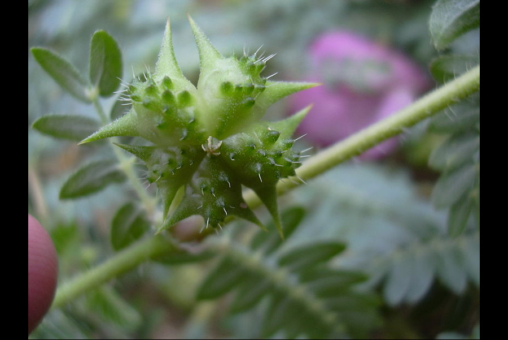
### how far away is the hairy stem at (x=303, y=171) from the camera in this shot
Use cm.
about 7.1 cm

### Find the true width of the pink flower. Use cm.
about 2.4 cm

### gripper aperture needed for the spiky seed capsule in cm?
about 1.6 cm

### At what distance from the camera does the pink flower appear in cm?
about 13.6 cm

